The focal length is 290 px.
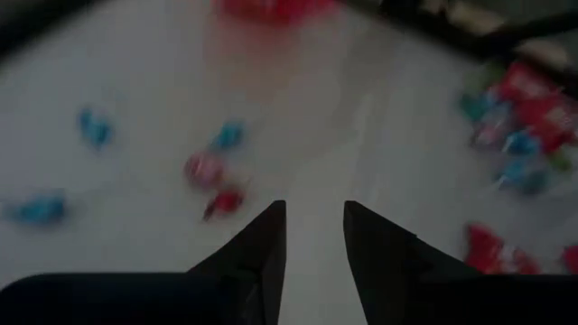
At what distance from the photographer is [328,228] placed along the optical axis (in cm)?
27.3

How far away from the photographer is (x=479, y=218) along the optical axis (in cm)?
32.0

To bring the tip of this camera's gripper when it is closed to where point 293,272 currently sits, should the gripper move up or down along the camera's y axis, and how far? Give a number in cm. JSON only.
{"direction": "down", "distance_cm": 7.1}

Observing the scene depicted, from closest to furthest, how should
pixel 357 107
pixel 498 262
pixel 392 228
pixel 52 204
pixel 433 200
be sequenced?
pixel 392 228
pixel 52 204
pixel 498 262
pixel 433 200
pixel 357 107

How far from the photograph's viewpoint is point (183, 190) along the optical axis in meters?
0.260

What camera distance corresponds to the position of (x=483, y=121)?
404 mm

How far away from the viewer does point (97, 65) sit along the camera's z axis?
308mm

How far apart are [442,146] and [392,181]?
101 mm

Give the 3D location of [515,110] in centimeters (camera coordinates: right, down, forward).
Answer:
(32.7, -8.0, 42.2)

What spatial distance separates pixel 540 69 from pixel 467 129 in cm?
25.4

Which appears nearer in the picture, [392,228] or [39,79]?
[392,228]

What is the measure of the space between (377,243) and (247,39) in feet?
1.214

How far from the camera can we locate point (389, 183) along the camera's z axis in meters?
0.317

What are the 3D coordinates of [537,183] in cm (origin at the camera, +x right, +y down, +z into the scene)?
(30.1, 2.2, 35.3)

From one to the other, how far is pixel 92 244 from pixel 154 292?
0.235 m

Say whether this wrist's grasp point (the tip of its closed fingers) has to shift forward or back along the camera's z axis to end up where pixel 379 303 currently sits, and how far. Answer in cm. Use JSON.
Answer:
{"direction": "back", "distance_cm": 3.5}

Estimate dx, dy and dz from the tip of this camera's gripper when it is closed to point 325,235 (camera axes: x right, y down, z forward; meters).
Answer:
(0.022, 0.045, 0.160)

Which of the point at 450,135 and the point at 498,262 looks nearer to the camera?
the point at 498,262

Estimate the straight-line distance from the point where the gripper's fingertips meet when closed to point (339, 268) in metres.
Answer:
0.167

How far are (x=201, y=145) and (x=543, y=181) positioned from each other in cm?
40.5

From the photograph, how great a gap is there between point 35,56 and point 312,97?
0.968ft

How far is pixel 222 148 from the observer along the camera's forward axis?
0.291 m

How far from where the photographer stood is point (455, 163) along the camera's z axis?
0.355m

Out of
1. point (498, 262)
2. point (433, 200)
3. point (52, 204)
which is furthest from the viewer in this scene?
point (433, 200)

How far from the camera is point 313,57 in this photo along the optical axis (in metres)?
0.398

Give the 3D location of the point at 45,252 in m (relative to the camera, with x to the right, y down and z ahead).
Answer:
(-0.180, 0.064, 0.212)

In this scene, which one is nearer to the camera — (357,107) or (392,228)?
(392,228)
